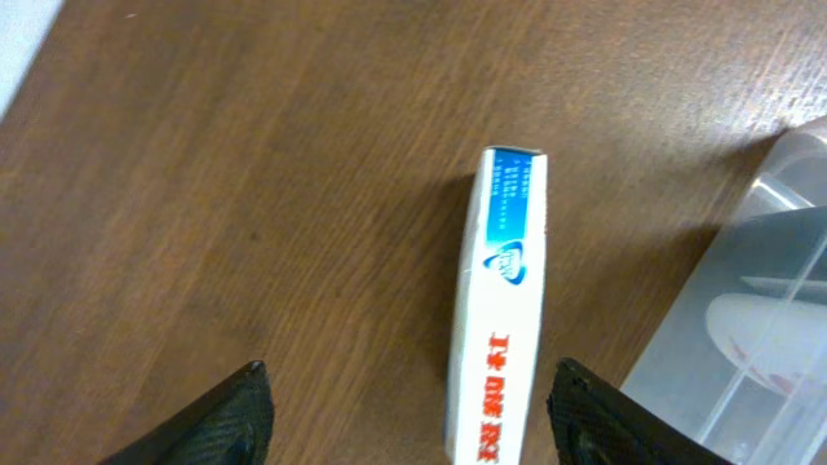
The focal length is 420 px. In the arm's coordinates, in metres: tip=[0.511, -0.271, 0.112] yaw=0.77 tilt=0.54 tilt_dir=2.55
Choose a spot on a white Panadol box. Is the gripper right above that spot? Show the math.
White Panadol box: at (498, 311)
Going straight down, the gripper lands at: (441, 318)
Error right in the image ≈ 0.024 m
Error up in the image ≈ 0.009 m
Image right, in the arm's axes = (cos(yaw), sin(yaw)) = (cos(0.77), sin(0.77)) = (0.718, 0.696)
Image up, in the arm's axes = (-sin(yaw), cos(yaw)) = (-0.696, 0.718)
Move = error right · image right + error up · image up = 0.024 · (0.718, 0.696) + 0.009 · (-0.696, 0.718) = (0.011, 0.023) m
New position = tip + move = (0.511, -0.271) + (0.011, 0.023) = (0.522, -0.248) m
Length of the move = √(0.011² + 0.023²) = 0.025 m
Lined up (within 0.02 m)? 0.025 ≥ 0.02, so no
